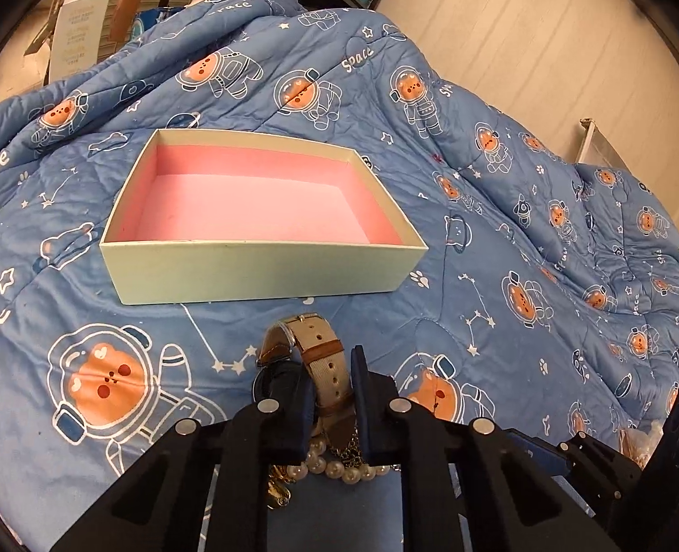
For the open box seen at (257, 269) versus the watch seen at (319, 362), closer to the camera is the watch.
The image puts the spot at (337, 518) at a depth of 92 mm.
The distance of the open box seen at (257, 269) from the blue blanket seen at (492, 269) is about 292 mm.
In this photo, of the blue blanket seen at (492, 269) and the spot at (396, 139), the more distant one is the spot at (396, 139).
The depth of the spot at (223, 415) is 108 mm.
The distance separating the spot at (424, 68) and the pearls seen at (341, 468) is roughly 556 mm.
